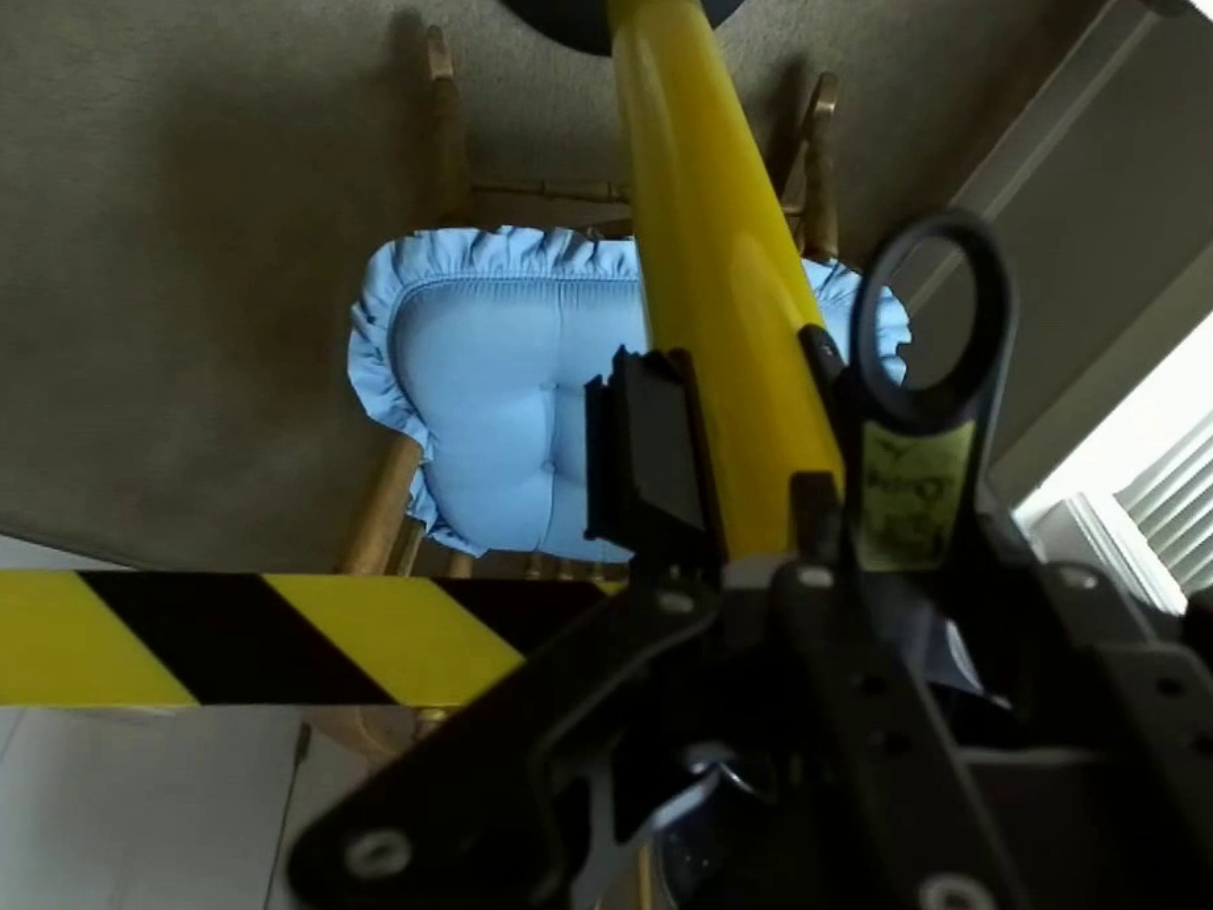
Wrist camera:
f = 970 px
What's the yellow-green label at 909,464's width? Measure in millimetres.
15

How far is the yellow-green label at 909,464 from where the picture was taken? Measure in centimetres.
14.4

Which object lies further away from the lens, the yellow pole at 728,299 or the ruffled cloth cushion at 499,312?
ruffled cloth cushion

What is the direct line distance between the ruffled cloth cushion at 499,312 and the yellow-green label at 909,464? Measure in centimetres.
71.0

